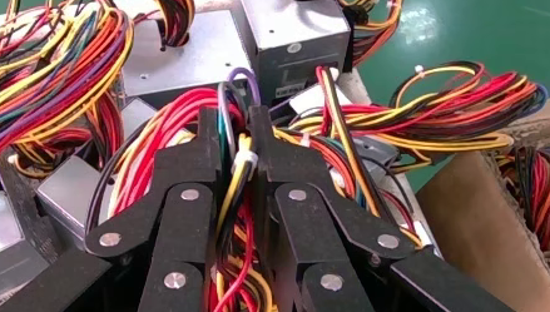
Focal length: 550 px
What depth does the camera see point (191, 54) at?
367 mm.

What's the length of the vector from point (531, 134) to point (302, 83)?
168 mm.

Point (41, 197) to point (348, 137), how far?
177 mm.

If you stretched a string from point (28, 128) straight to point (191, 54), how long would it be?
144 mm.

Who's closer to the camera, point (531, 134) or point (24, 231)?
Point (24, 231).

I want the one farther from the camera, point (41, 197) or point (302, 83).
Point (302, 83).

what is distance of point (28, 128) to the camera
250 mm.

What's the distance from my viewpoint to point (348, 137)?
299 mm.

